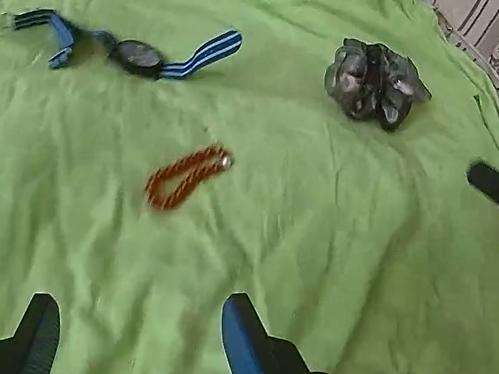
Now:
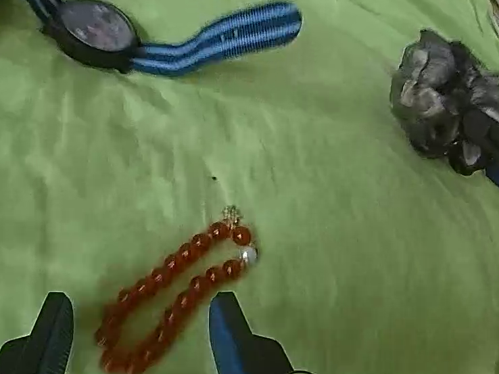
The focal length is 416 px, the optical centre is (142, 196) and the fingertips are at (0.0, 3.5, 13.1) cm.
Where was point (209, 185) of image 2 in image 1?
[204, 132]
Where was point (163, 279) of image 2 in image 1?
[178, 168]
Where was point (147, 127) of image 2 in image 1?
[169, 103]
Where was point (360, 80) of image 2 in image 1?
[306, 76]
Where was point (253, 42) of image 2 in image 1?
[220, 53]
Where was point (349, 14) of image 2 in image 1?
[302, 39]
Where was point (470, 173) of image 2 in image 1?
[394, 129]
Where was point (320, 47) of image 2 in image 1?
[278, 59]
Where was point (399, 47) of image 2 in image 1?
[333, 53]
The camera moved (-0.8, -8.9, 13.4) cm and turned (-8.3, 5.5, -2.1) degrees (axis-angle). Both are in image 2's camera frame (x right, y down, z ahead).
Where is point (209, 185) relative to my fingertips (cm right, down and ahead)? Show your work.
Match in image 1: (204, 132)
Lens distortion: small
With the camera's turn undone = (204, 132) rotated by (8.3, -5.5, 2.1) degrees = (168, 71)
Shift in y = 71 - 185 = -114 px
Pixels from centre = 71 - 196 = -125 px
Depth = (focal length * move down - pixels from centre * move ahead) / shift = (416 * (-8.9) - (-125) * 13.4) / (-114) = (-3702.4 - (-1675)) / (-114) = -2027.4 / (-114) = 17.8 cm
Right of the camera = (x - centre x) * depth / focal length = (209 - 142) * 17.8 / 416 = 2.9 cm
Down from the camera = (y - centre y) * depth / focal length = (185 - 196) * 17.8 / 416 = -0.5 cm
Offset = (right, down, depth) - fingertips = (2.9, -0.5, 17.8) - (0.0, 3.5, 13.1) = (2.9, -4.0, 4.7) cm
Is that point where the fingertips would close? no
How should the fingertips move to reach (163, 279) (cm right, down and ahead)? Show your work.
Match in image 1: (178, 168)
Lens distortion: small
With the camera's turn undone = (178, 168) rotated by (8.3, -5.5, 2.1) degrees = (140, 107)
Shift in y = 107 - 279 = -172 px
Pixels from centre = 107 - 196 = -89 px
Depth = (focal length * move down - pixels from centre * move ahead) / shift = (416 * (-8.9) - (-89) * 13.4) / (-172) = (-3702.4 - (-1192.6)) / (-172) = -2509.8 / (-172) = 14.6 cm
Right of the camera = (x - centre x) * depth / focal length = (163 - 142) * 14.6 / 416 = 0.7 cm
Down from the camera = (y - centre y) * depth / focal length = (279 - 196) * 14.6 / 416 = 2.9 cm
Offset = (right, down, depth) - fingertips = (0.7, 2.9, 14.6) - (0.0, 3.5, 13.1) = (0.7, -0.6, 1.5) cm
Is that point where the fingertips would close? no
